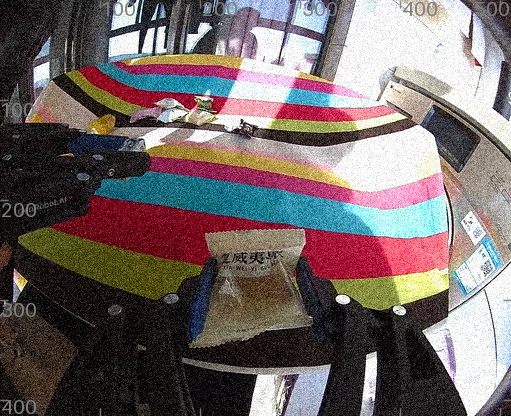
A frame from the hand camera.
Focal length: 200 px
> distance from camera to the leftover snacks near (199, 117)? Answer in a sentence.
The camera's distance to the leftover snacks near (199, 117) comes out to 39.5 centimeters.
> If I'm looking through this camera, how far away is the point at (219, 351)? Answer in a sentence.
Measured from the camera, the point at (219, 351) is 12.7 centimeters away.
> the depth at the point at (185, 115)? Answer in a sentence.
Along the camera's viewing axis, the point at (185, 115) is 40.5 centimeters out.
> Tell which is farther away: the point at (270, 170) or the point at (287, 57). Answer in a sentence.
Of the point at (270, 170) and the point at (287, 57), the camera is farther from the point at (287, 57).
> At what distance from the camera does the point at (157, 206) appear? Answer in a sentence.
The camera is separated from the point at (157, 206) by 21.6 centimeters.
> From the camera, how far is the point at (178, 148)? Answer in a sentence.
The camera is separated from the point at (178, 148) by 31.7 centimeters.
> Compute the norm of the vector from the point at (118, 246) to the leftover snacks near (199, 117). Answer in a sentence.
distance from the point at (118, 246) to the leftover snacks near (199, 117) is roughly 33.8 centimeters
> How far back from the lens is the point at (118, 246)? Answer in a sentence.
Looking through the camera, the point at (118, 246) is about 16.8 centimeters away.
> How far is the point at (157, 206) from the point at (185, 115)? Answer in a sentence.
In the real scene, the point at (157, 206) and the point at (185, 115) are separated by 29.5 centimeters, point to point.
